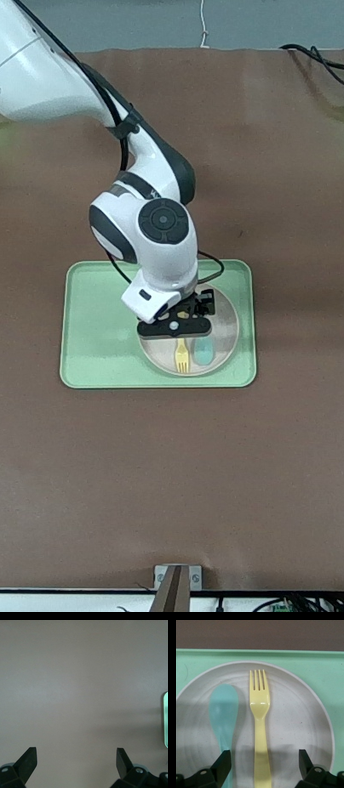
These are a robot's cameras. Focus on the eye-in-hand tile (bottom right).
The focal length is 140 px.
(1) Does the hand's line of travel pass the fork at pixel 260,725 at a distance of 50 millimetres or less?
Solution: Yes
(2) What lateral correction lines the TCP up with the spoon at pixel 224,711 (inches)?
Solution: Left 2 inches
